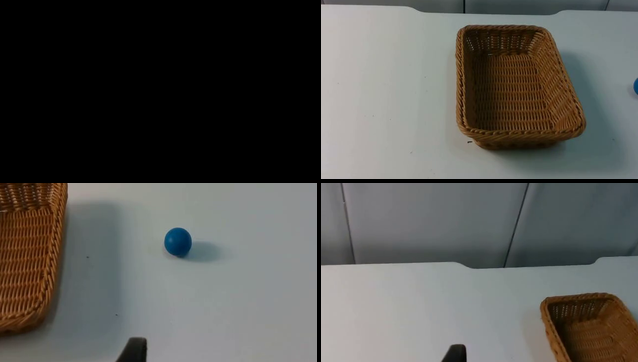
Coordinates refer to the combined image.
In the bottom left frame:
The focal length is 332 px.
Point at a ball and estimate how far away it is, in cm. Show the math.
Location: (178, 241)
Endpoints: (173, 255), (183, 228)
Span in the image = sqrt((183 - 173)^2 + (255 - 228)^2) = 29 px
Real span ≈ 4.2 cm
Distance = focal length * real span / span in the image = 332 * 4.2 / 29 = 48.1 cm
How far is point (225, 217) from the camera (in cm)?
57.5
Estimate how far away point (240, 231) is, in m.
0.552
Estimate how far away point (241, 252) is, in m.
0.522
